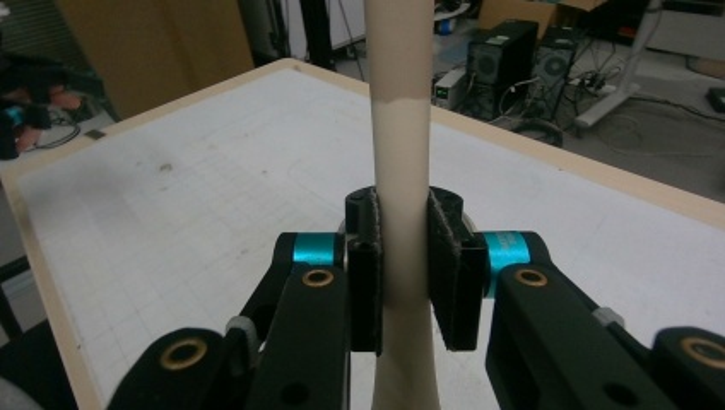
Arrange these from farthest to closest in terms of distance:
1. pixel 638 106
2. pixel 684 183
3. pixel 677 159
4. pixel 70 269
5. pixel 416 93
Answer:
1. pixel 638 106
2. pixel 677 159
3. pixel 684 183
4. pixel 70 269
5. pixel 416 93

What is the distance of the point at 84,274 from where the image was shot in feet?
1.296

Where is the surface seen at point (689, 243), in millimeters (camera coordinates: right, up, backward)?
(315, -38, -354)

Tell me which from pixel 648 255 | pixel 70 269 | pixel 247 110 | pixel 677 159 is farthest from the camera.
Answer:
pixel 677 159

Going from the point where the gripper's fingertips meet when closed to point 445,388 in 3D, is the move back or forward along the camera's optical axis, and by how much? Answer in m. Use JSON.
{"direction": "forward", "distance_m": 0.162}

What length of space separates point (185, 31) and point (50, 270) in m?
1.755

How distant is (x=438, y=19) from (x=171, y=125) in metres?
2.564

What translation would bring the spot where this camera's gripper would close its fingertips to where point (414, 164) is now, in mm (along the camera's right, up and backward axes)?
(3, 15, 28)

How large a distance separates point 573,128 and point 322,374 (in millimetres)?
1926

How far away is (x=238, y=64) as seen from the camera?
2041mm

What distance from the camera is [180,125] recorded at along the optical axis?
0.638 meters

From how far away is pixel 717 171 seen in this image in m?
1.373

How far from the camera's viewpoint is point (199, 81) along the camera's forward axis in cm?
195.7

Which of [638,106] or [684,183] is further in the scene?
[638,106]

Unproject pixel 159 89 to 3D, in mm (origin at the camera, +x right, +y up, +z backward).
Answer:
(-1025, 581, -1870)

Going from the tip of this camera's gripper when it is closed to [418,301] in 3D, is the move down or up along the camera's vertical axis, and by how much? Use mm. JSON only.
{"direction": "down", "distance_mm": 19}

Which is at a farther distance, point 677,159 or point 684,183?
point 677,159

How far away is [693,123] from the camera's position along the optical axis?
5.299 feet

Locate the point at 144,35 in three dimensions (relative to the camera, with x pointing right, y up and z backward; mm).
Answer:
(-1013, 788, -1715)

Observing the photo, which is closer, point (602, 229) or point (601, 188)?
point (602, 229)

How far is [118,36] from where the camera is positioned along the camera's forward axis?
1.667 metres

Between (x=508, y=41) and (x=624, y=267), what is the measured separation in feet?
4.990

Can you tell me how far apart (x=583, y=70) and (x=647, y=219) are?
2127 millimetres

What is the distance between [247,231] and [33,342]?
262 millimetres

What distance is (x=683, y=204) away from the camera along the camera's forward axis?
1.298 ft

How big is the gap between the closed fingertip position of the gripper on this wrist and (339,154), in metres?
0.423

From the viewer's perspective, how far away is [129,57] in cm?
172.8
